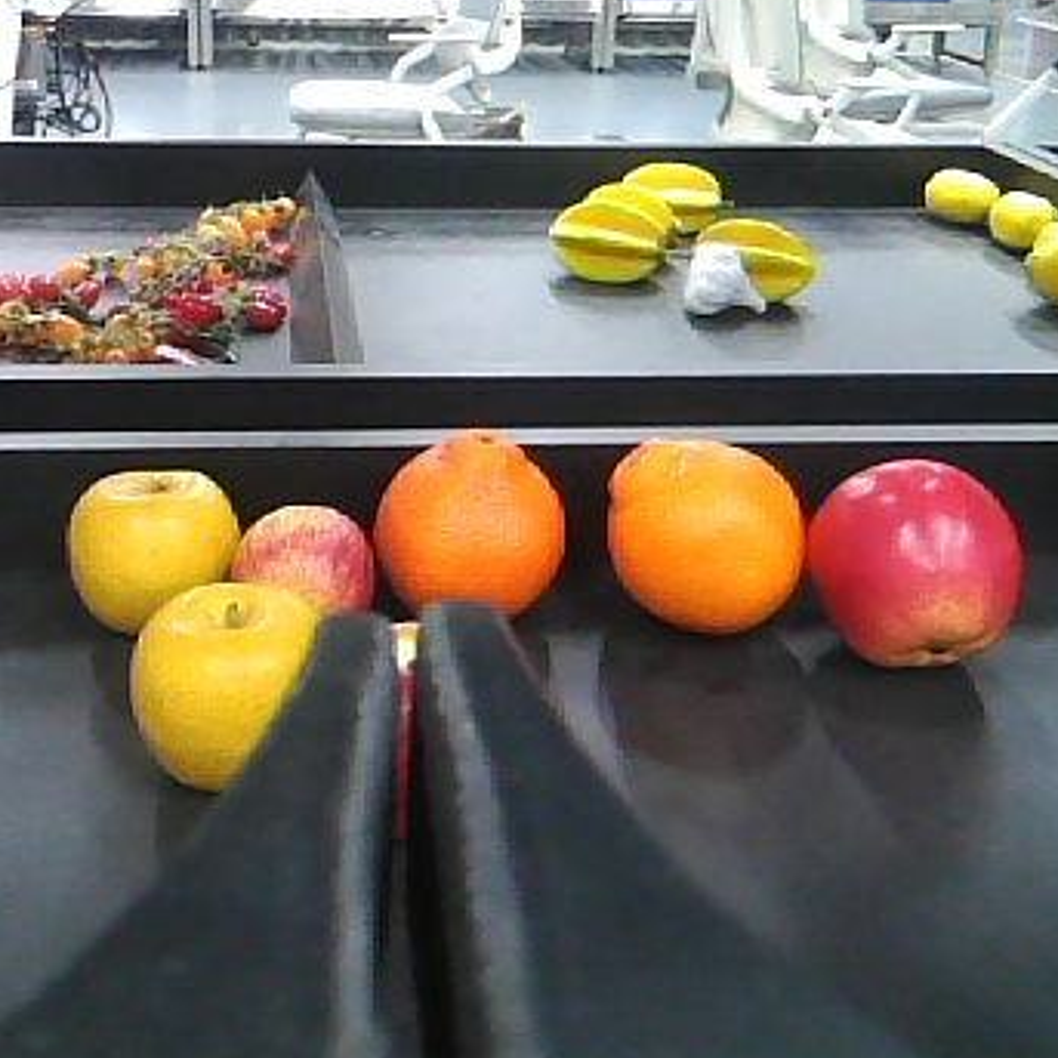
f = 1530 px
Not the length, the width: how wide is the orange located at (704, 519), in cm? Leave out the unit. 8.9
Can you tell how far the red apple located at (911, 547) is from the camera, in cm? Leave out the unit. 67.3
What's the distance from my viewpoint to the orange located at (704, 519), in cm? Leave out the unit. 69.9
